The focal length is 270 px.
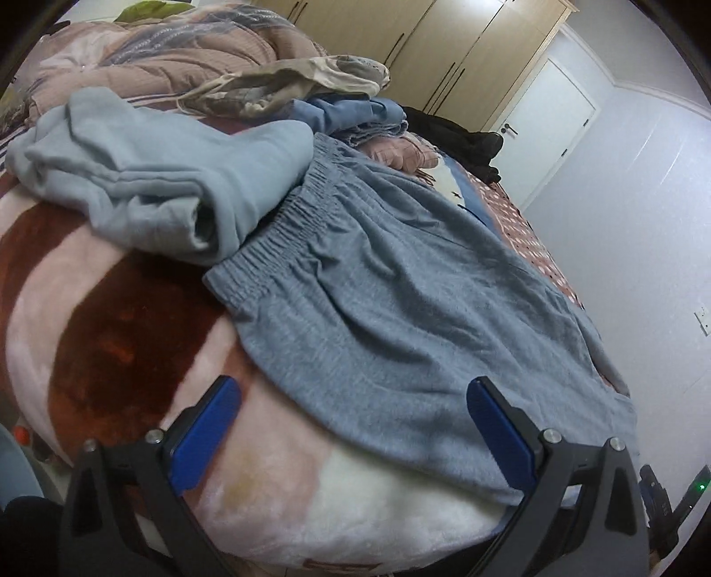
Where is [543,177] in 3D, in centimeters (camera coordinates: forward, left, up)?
(214.4, -198.6, 128.1)

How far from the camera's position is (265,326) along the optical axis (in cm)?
12.1

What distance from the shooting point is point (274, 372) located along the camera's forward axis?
11.1cm

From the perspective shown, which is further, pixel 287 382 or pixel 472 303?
pixel 472 303

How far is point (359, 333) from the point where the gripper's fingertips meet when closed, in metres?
0.02

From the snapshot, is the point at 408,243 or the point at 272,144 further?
the point at 408,243

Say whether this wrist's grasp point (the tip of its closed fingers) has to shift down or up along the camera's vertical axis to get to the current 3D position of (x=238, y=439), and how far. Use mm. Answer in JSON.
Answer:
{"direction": "down", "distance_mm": 21}

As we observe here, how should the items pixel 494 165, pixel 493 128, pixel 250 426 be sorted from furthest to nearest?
pixel 494 165, pixel 493 128, pixel 250 426

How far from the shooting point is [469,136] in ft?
2.88

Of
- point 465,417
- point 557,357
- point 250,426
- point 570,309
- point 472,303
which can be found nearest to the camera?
point 250,426

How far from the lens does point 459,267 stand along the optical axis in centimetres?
23.3

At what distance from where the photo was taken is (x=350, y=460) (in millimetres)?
103

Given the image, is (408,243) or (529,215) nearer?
(408,243)

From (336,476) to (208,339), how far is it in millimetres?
82

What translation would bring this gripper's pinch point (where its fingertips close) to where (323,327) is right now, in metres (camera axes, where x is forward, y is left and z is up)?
(0.003, 0.015, 0.021)

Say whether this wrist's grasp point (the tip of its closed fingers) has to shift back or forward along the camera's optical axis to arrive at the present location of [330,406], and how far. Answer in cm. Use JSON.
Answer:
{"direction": "back", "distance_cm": 1.9}

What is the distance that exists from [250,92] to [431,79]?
184.2cm

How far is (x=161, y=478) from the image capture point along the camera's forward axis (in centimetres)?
4.5

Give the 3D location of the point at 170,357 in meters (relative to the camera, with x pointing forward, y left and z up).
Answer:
(0.096, 0.079, -0.025)

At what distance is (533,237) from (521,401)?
2.273 ft

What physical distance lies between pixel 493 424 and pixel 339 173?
219 mm

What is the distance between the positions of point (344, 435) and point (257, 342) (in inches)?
2.21

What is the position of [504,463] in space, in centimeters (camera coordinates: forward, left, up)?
(7.1, -5.2, -5.7)

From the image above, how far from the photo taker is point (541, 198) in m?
2.22

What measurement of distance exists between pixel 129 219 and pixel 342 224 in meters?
0.13

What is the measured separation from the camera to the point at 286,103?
0.27m

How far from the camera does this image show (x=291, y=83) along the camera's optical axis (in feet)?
0.90
